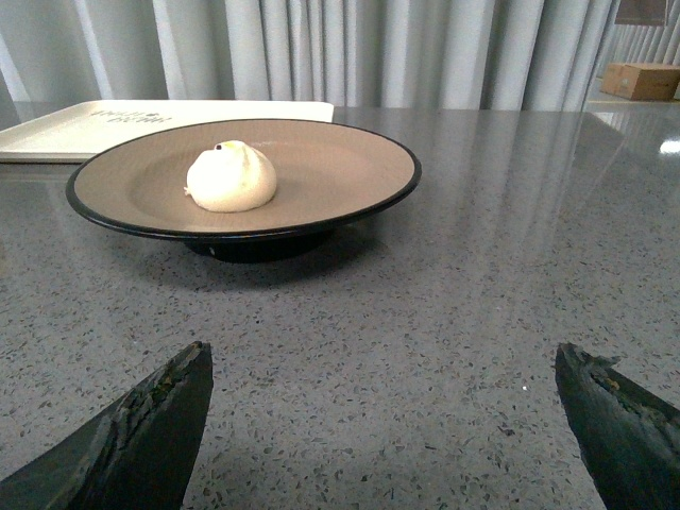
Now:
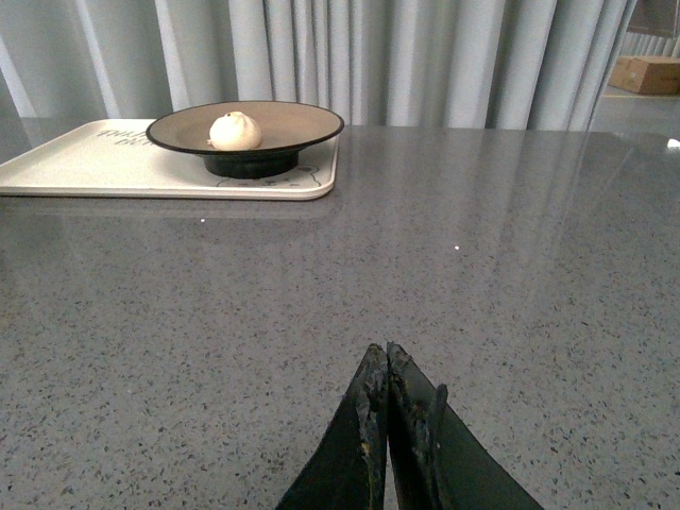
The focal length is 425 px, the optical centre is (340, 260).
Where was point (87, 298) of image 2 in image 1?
[74, 244]
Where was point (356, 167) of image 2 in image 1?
hidden
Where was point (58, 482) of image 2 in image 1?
[37, 397]
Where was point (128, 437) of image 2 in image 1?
[111, 358]
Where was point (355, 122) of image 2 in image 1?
[350, 103]
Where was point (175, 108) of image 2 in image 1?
[170, 91]
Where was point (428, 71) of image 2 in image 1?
[423, 55]
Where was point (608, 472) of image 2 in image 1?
hidden
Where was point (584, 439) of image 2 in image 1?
hidden
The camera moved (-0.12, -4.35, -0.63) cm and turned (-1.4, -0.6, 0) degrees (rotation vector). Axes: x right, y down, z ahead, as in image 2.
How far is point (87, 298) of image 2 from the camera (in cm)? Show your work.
Match in image 1: (74, 244)
Lens distortion: small
Without the rotation = (74, 244) rotated by (1.4, 0.6, 0) degrees = (80, 234)
Disparity in y = 234 - 298 = -64 px
Pixels from centre = 234 - 260 = -26 px
Depth = (focal length * move down - pixels from centre * move ahead) / disparity = (425 * (-4.35) - (-26) * (-0.63)) / (-64) = (-1848.75 - 16.38) / (-64) = -1865.13 / (-64) = 29.1 cm
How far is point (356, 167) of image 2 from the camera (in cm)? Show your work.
Match in image 1: hidden, so can't triangulate
Depth by eye ~ 51.3 cm
